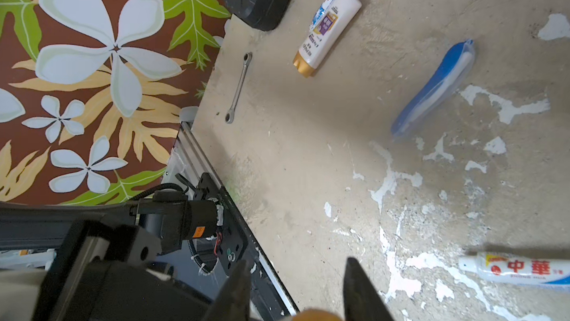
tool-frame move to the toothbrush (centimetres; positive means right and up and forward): [13, 0, 19]
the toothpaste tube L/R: right
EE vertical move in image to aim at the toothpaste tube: down
